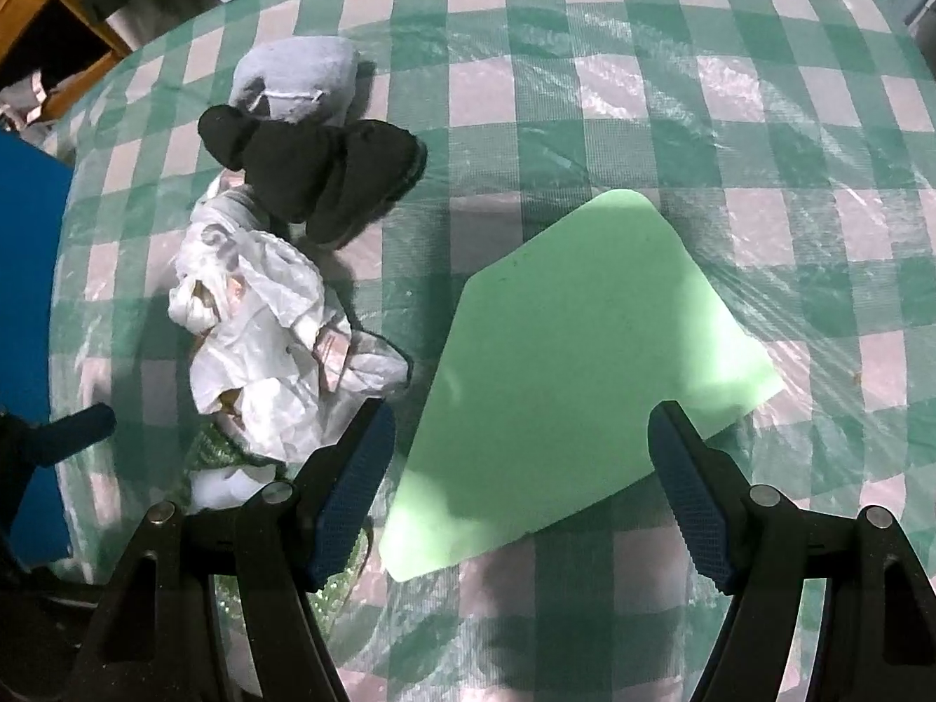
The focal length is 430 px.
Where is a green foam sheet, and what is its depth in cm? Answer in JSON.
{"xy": [580, 363], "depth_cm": 16.3}
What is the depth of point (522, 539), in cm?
14.5
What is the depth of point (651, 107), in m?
0.176
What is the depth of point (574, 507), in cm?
14.8
